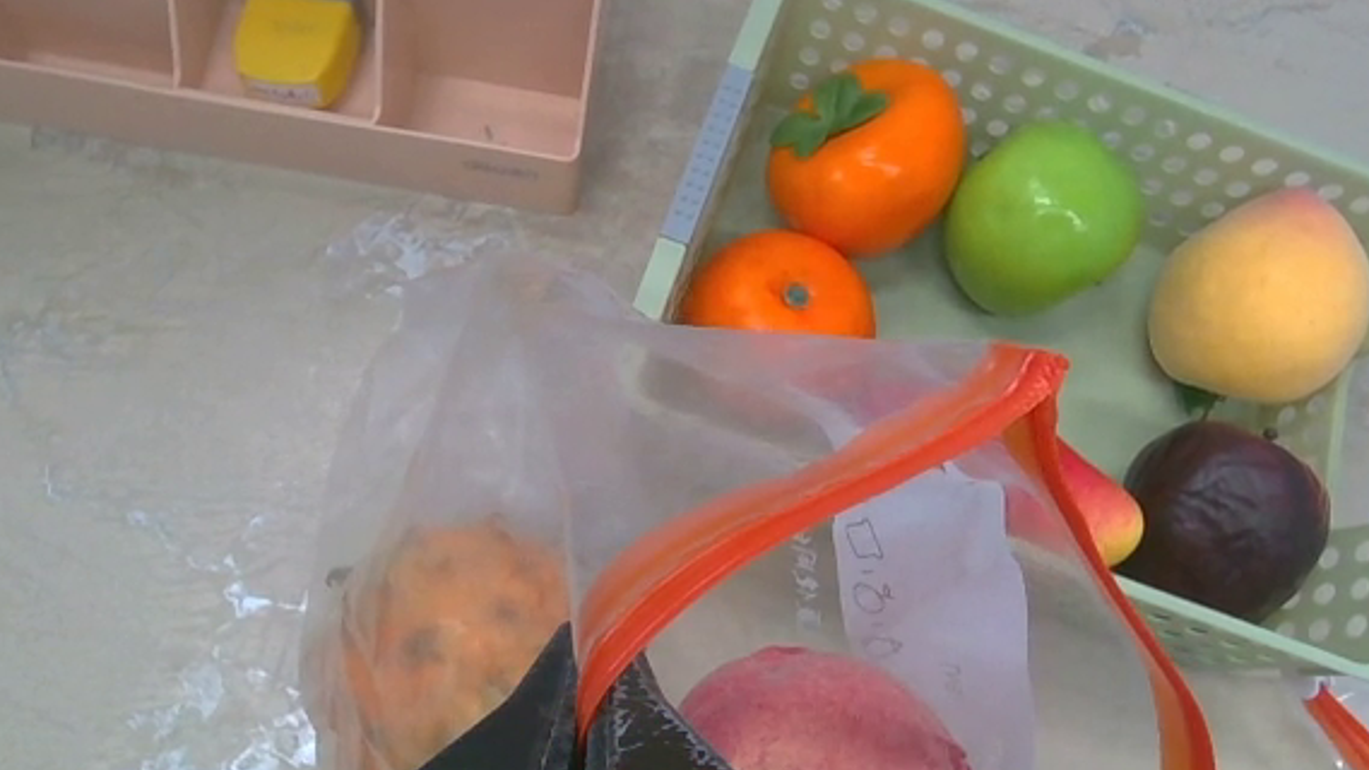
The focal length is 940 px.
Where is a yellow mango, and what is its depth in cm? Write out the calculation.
Pixel: (1261, 294)
Endpoints: (1209, 223), (1314, 393)
Size in the image = sqrt((1314 - 1209)^2 + (393 - 223)^2) = 200 px
Physical size ≈ 8.0 cm
Distance = focal length * physical size / size in the image = 940 * 8.0 / 200 = 37.6 cm
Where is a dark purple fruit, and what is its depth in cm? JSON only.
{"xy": [1225, 518], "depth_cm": 34.4}
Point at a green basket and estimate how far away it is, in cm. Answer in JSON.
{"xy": [696, 162], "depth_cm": 33.8}
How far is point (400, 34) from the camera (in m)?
0.38
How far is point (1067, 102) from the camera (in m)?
0.38
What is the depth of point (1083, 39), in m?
0.48
